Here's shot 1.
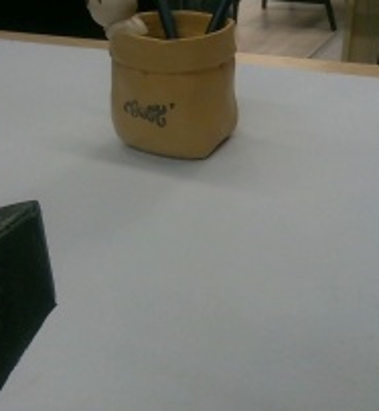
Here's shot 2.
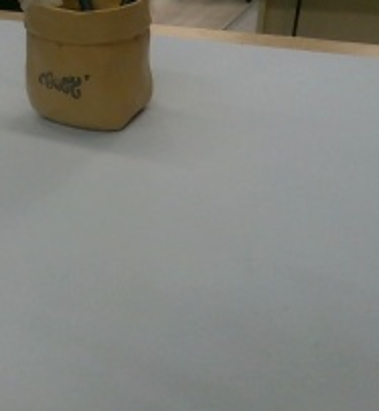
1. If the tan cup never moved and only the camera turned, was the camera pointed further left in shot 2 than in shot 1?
no
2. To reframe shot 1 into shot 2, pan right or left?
right
